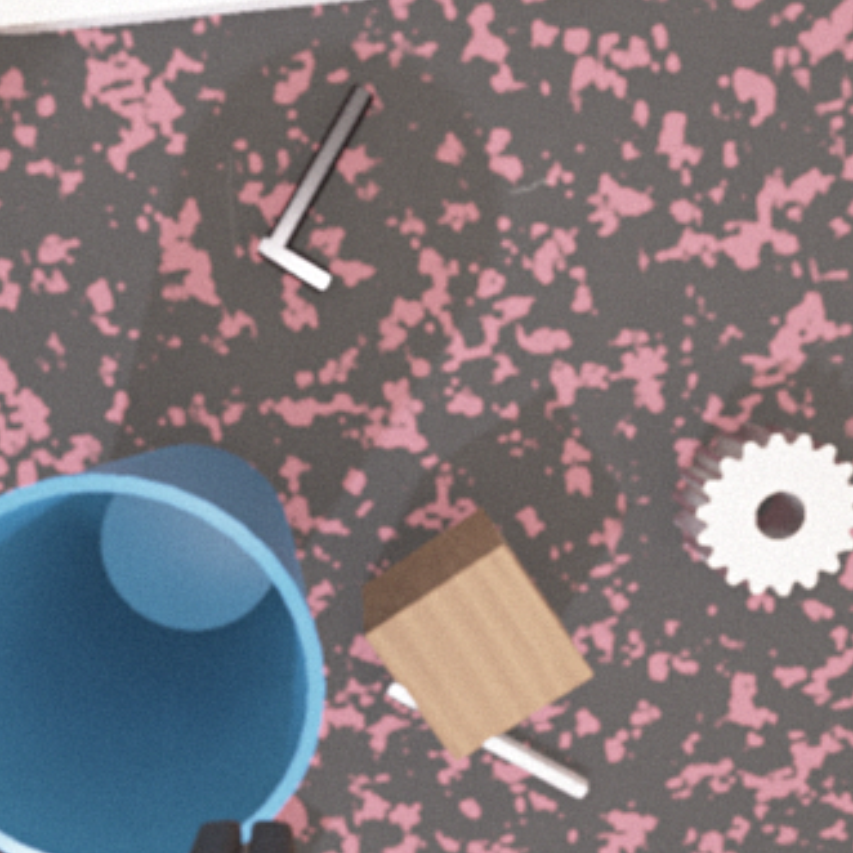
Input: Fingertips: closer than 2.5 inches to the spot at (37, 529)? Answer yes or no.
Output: No
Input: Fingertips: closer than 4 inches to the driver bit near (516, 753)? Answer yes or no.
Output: No
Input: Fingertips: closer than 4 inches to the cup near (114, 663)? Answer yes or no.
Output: No
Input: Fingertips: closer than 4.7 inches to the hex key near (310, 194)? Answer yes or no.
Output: No
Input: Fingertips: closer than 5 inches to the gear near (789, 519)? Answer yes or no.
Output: No
